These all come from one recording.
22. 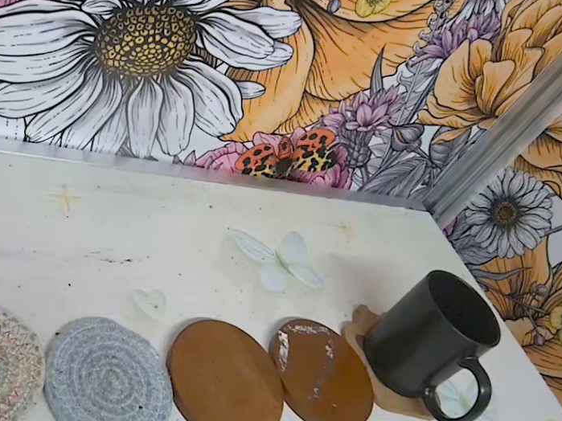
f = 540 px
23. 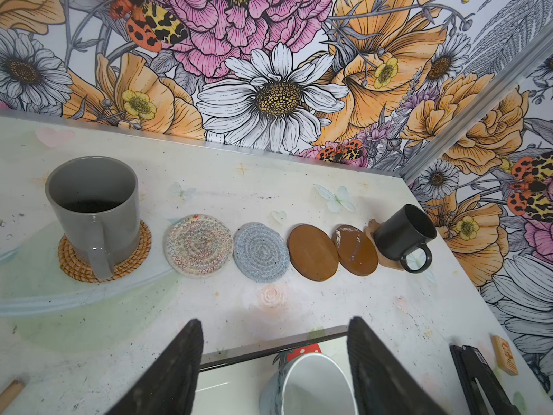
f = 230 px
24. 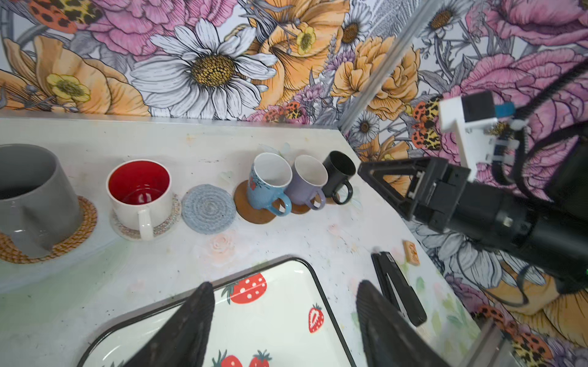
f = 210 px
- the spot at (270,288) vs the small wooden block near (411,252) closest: The spot at (270,288)
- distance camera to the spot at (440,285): 559 mm
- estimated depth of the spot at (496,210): 199 mm
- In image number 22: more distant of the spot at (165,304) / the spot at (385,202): The spot at (385,202)
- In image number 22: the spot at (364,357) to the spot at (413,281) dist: 189 mm
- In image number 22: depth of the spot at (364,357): 588 mm
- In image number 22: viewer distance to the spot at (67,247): 478 mm
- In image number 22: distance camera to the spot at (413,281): 749 mm
